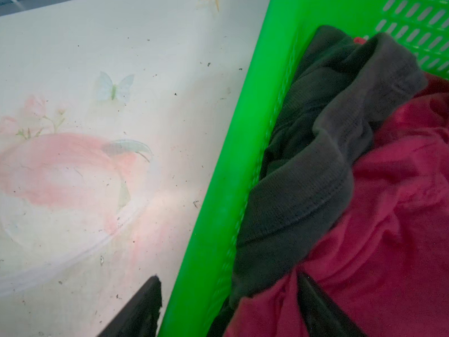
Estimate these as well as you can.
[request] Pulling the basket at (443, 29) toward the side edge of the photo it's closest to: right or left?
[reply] right
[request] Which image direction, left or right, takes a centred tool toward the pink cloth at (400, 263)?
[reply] right
